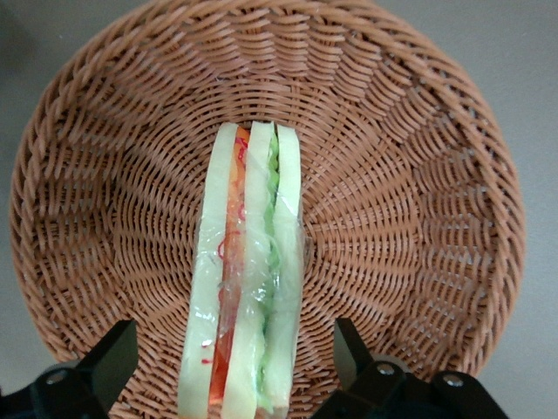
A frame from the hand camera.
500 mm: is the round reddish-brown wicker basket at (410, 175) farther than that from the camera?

No.

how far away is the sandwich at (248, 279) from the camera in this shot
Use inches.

I'd estimate 5.8 in.

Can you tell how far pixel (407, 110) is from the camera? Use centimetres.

About 18.9 cm from the camera.

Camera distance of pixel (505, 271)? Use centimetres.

That's 18.1 cm.

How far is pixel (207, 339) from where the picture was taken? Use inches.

The depth is 5.4 in.

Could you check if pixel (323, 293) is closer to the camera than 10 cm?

No.

